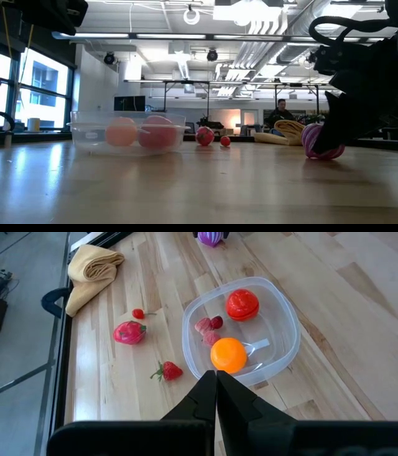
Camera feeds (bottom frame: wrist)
grip width for the red tomato at pixel (242,303): 5cm
the orange ball at pixel (228,354) distance from the red tomato at pixel (242,303): 8cm
